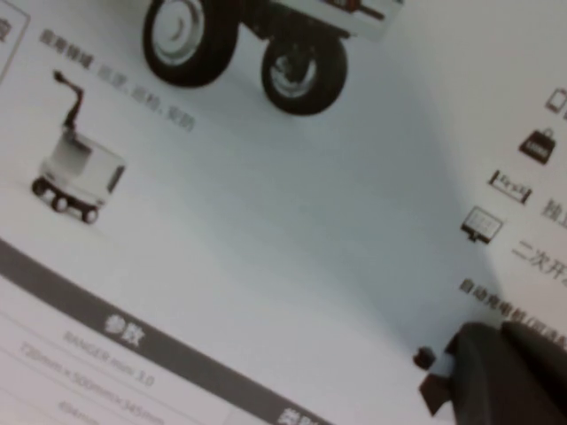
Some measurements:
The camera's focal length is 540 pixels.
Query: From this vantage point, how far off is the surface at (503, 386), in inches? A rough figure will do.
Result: 4 inches from the camera.
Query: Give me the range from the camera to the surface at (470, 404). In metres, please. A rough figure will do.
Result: Around 0.10 metres.
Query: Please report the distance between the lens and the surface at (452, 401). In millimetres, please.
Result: 119 millimetres or so.
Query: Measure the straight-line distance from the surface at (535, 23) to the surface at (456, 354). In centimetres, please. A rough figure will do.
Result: Estimated: 7 centimetres.
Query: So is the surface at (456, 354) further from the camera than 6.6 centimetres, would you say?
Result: Yes.
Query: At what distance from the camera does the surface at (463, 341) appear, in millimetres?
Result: I'd say 111 millimetres.
